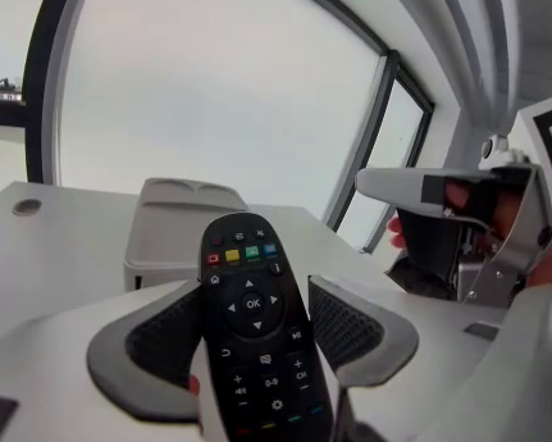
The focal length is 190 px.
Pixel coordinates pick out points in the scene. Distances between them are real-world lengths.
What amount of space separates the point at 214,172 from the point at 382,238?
1.867m

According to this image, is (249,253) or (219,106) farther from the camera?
(219,106)

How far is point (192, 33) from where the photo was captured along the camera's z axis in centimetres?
47.4

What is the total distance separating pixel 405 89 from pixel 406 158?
69.2cm

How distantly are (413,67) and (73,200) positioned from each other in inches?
73.06

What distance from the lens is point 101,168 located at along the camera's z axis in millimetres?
575

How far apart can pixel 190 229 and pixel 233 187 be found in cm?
71.8

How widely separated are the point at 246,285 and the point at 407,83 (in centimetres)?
170.6

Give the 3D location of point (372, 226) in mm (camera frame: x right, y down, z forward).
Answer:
(982, 71, 1923)

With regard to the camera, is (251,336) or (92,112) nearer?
(251,336)

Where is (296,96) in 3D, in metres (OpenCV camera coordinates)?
(0.114, -0.604, 0.829)

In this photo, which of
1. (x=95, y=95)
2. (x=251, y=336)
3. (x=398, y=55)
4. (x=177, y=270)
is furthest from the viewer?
(x=398, y=55)

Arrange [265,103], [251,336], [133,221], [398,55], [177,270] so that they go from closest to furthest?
1. [251,336]
2. [177,270]
3. [133,221]
4. [265,103]
5. [398,55]

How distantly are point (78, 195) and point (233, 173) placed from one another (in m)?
0.661

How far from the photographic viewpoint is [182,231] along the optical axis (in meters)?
0.239

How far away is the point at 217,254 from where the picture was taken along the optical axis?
111mm

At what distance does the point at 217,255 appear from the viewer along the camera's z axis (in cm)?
11.1

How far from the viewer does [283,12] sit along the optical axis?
1.854ft

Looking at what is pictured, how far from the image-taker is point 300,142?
3.237ft

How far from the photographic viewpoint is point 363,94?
3.362 ft

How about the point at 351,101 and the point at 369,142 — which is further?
the point at 369,142

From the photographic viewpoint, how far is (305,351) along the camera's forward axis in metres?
0.098

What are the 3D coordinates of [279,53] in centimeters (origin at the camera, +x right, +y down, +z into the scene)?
(3.7, -74.3, 67.1)
